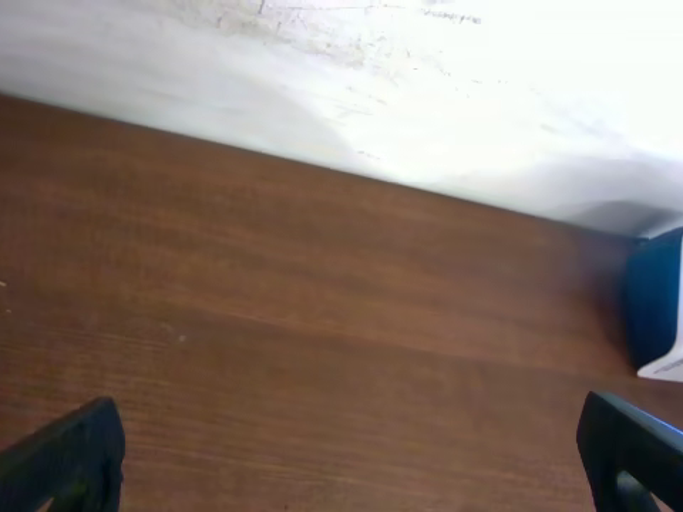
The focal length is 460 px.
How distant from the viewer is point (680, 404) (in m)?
0.396

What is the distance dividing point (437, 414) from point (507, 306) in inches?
4.61

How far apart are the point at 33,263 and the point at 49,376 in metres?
0.083

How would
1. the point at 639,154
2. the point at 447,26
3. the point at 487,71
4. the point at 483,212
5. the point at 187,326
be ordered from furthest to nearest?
the point at 483,212
the point at 639,154
the point at 187,326
the point at 487,71
the point at 447,26

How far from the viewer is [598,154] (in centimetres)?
36.7

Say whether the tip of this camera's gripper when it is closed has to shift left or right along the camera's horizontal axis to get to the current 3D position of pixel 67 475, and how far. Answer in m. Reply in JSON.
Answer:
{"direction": "left", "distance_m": 0.048}

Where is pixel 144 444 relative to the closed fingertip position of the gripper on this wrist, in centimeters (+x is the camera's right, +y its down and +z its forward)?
(-12.9, 8.8, 20.5)

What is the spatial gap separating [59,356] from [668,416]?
483 mm

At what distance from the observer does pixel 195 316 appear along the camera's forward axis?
341 millimetres

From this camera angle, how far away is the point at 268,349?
34.2 centimetres

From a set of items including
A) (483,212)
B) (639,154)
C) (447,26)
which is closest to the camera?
(447,26)

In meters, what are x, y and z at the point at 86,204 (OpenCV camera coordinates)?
(-0.196, -0.040, 0.359)

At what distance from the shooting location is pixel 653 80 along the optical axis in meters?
0.299

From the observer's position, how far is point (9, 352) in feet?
1.003

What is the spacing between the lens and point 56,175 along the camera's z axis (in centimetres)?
36.3

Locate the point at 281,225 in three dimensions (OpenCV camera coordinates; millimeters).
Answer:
(-50, -25, 386)

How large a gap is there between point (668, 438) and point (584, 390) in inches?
14.03

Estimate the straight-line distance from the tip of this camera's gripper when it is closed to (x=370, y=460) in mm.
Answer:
255

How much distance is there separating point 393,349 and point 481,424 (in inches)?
3.49

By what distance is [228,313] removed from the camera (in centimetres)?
34.6

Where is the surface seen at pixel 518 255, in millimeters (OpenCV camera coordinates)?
(165, -1, 425)

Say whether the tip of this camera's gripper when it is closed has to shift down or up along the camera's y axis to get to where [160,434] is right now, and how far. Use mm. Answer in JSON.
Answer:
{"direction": "down", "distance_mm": 83}

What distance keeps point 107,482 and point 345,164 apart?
35.3 centimetres

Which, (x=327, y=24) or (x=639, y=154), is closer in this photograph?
(x=327, y=24)

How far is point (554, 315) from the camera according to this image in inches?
15.98

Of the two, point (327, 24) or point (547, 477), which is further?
point (547, 477)

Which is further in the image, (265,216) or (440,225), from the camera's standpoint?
(440,225)
